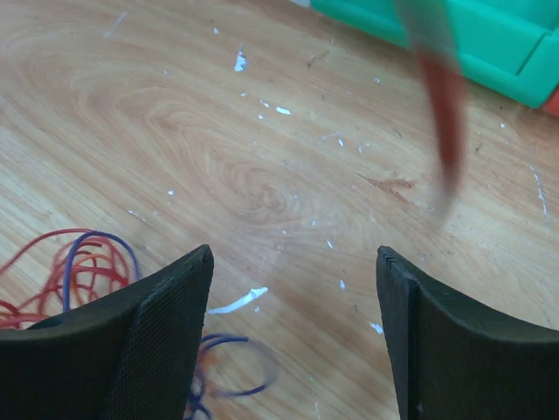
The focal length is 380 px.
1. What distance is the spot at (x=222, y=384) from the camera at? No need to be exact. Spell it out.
One hundred ninety-two millimetres
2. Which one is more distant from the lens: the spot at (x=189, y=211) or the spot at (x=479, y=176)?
The spot at (x=189, y=211)
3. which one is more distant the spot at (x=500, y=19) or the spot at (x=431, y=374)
The spot at (x=500, y=19)
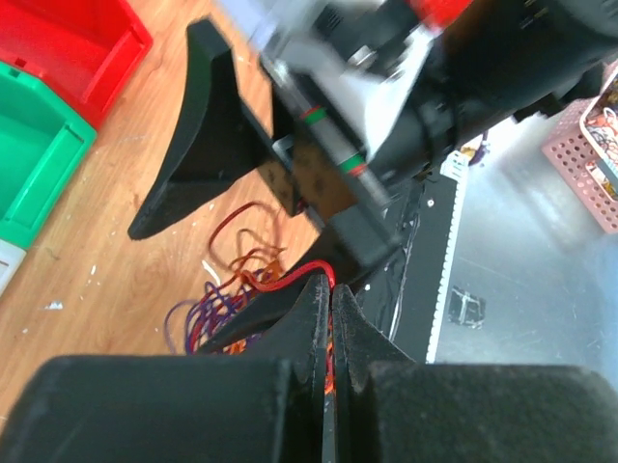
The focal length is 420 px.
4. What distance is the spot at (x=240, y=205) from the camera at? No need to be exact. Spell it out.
Four hundred fifty-seven millimetres
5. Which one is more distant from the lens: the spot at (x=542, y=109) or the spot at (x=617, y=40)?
The spot at (x=542, y=109)
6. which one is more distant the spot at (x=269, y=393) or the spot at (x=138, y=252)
The spot at (x=138, y=252)
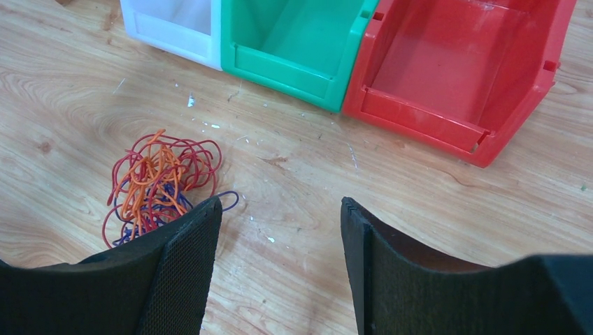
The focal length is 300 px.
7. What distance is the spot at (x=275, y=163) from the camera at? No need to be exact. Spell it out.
Two hundred eighty-two millimetres
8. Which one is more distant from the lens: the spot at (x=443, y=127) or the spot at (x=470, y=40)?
The spot at (x=470, y=40)
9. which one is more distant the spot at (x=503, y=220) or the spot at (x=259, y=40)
The spot at (x=259, y=40)
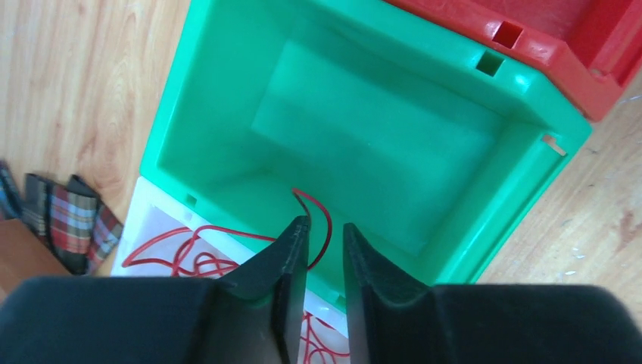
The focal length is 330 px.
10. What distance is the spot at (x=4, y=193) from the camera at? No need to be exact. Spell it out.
Three hundred fourteen millimetres
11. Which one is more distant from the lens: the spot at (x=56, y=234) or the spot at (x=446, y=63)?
The spot at (x=56, y=234)
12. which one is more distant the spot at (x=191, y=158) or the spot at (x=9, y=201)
The spot at (x=9, y=201)
